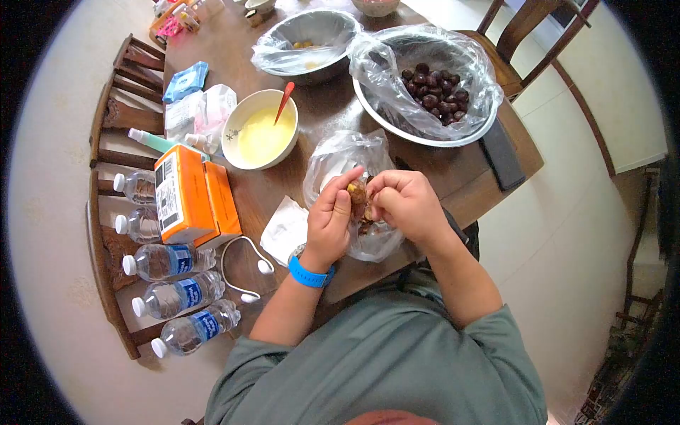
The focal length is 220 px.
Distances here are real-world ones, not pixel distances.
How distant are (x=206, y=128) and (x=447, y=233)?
0.499m

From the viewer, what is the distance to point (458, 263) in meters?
0.259

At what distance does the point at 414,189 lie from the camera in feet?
0.818

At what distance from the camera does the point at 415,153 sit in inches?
15.07

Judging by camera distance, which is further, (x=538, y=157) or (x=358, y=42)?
(x=538, y=157)

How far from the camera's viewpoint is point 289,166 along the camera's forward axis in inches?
16.51

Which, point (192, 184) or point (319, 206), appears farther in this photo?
point (192, 184)

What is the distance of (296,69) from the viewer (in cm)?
36.4

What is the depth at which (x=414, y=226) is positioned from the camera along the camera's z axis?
9.73 inches

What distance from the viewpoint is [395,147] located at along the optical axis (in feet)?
1.273

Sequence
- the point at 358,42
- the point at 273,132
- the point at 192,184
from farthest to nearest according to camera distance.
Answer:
1. the point at 273,132
2. the point at 192,184
3. the point at 358,42

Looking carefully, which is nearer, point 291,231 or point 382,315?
point 382,315

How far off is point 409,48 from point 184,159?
1.549 ft

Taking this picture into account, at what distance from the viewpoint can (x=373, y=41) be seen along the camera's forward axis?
26.3 centimetres

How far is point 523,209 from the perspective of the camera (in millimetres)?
1088

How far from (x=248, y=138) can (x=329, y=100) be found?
0.185m

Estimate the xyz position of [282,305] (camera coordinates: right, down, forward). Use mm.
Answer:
(-95, 154, 317)

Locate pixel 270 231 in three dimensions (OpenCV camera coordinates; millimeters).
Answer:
(-137, 42, 398)

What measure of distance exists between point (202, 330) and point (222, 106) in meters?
0.455

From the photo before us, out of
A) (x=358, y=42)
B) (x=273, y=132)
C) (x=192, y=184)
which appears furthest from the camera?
(x=273, y=132)

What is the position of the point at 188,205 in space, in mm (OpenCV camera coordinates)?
(-247, -7, 288)

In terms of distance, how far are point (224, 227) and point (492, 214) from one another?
57.82 inches

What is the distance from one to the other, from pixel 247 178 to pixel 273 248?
0.164 m
